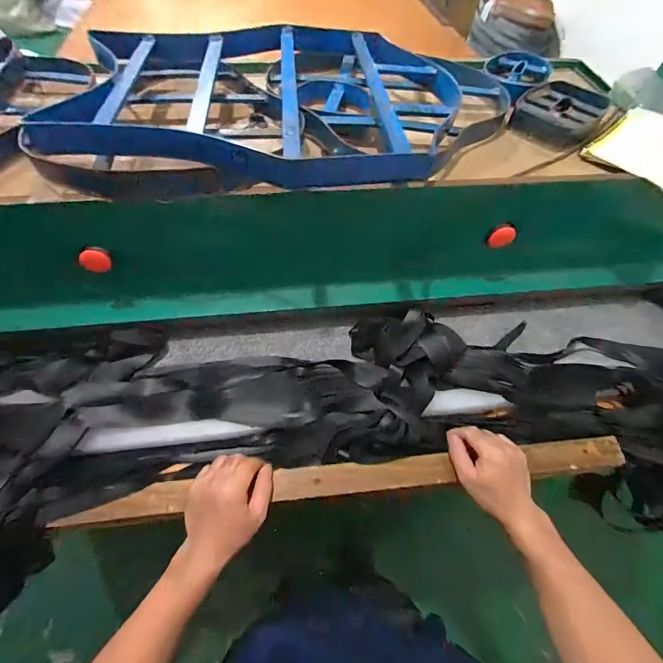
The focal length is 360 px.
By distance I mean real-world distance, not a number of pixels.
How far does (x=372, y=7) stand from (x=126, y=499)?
2.131 metres

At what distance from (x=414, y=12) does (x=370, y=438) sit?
1948mm

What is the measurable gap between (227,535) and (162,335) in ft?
1.051

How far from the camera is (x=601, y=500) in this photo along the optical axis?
65.3 centimetres

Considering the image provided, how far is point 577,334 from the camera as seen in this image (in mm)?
643

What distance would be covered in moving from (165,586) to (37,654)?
50.19 inches

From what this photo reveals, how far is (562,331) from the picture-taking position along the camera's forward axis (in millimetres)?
653

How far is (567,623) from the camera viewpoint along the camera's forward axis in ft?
1.245

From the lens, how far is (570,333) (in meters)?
0.647

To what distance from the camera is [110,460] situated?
0.467m

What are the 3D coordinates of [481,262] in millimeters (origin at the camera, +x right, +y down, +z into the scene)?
(273, -123, 673)

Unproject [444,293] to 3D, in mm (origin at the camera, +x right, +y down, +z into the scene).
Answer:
(194, -65, 636)

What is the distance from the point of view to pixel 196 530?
39.9 centimetres

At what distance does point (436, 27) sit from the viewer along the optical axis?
163.1 cm

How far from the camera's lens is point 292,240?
0.606 metres

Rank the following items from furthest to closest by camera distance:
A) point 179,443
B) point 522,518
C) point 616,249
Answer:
point 616,249
point 179,443
point 522,518

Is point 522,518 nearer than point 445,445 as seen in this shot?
Yes

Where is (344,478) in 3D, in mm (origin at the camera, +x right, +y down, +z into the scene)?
(16, 199, 481)

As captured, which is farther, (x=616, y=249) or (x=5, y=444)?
(x=616, y=249)

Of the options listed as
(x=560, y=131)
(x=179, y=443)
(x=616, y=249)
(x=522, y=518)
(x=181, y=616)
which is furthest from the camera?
(x=616, y=249)

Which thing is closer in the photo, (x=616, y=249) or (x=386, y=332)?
(x=386, y=332)

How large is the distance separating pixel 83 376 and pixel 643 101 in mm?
1093

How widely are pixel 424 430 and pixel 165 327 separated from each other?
428mm
